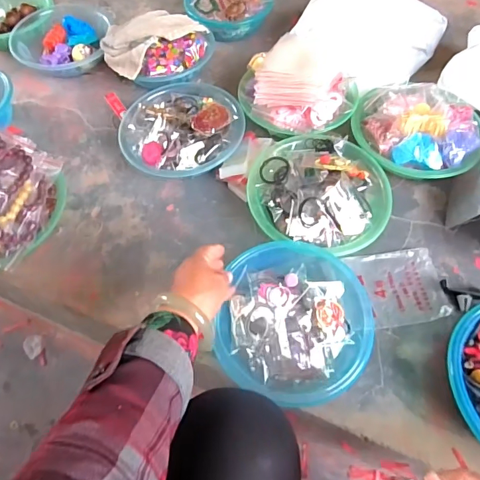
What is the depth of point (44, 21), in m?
0.987
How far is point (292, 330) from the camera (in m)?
0.588
